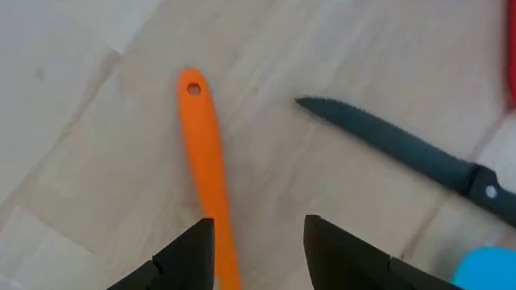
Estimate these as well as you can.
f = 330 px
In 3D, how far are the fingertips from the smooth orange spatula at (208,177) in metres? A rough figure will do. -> 0.06
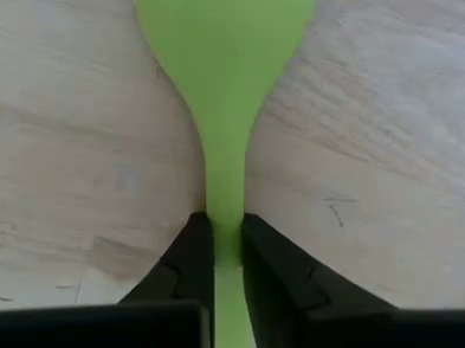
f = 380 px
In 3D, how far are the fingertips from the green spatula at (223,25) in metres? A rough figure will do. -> 0.05
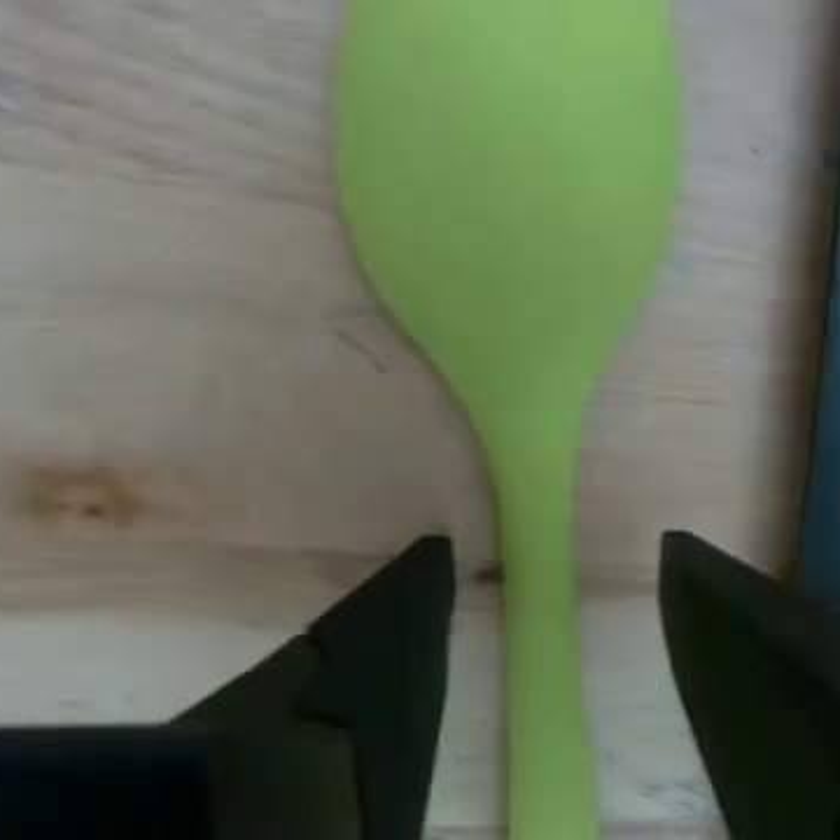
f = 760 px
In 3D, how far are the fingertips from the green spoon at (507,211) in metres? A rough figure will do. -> 0.05
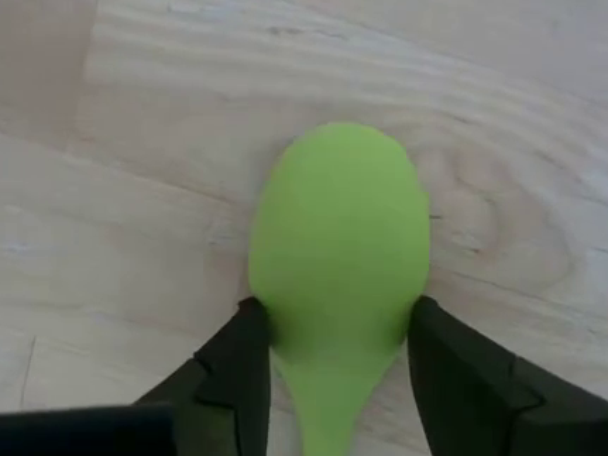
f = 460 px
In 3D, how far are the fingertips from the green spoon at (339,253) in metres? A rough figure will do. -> 0.02
